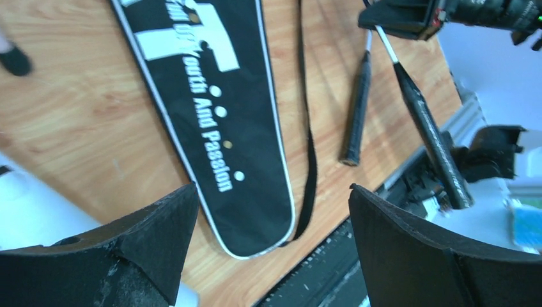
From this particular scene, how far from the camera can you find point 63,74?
0.257 meters

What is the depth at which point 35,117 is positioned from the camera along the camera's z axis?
24.3cm

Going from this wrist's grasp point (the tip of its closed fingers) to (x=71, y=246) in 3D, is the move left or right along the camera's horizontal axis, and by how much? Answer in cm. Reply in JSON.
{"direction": "left", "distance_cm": 4.8}

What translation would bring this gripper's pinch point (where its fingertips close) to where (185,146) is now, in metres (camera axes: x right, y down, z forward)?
(-0.094, -0.028, 0.143)

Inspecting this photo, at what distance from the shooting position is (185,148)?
0.292m

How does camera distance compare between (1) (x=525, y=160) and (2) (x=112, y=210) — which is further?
(1) (x=525, y=160)

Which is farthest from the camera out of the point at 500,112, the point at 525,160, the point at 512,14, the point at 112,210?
the point at 500,112

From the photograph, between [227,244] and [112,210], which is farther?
[227,244]

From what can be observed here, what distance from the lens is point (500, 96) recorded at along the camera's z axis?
2.238 feet

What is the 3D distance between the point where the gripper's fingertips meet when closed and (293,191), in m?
0.232

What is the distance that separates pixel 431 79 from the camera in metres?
0.606

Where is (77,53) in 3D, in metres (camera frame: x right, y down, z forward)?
(-0.192, -0.100, 0.265)

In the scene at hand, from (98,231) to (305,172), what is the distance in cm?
32.5

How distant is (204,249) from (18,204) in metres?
0.169

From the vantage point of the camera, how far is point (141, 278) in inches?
3.31

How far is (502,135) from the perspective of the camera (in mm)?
447

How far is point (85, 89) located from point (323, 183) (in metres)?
0.309

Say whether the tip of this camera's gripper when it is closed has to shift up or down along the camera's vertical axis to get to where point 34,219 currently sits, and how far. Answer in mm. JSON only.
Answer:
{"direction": "down", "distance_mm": 27}

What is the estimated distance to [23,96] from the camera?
0.240m

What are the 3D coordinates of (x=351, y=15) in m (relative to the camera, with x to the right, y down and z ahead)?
(0.133, -0.250, 0.486)

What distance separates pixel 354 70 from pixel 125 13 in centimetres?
34.8

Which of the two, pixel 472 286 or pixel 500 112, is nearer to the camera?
pixel 472 286

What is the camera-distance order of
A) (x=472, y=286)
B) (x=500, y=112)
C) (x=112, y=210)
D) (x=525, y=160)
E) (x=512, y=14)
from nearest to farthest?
(x=472, y=286) < (x=112, y=210) < (x=512, y=14) < (x=525, y=160) < (x=500, y=112)

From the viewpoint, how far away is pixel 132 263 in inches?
3.09

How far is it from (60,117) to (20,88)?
0.036m

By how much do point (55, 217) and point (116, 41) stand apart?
0.600 ft

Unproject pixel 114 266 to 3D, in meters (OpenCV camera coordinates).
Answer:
(-0.041, 0.028, 0.069)
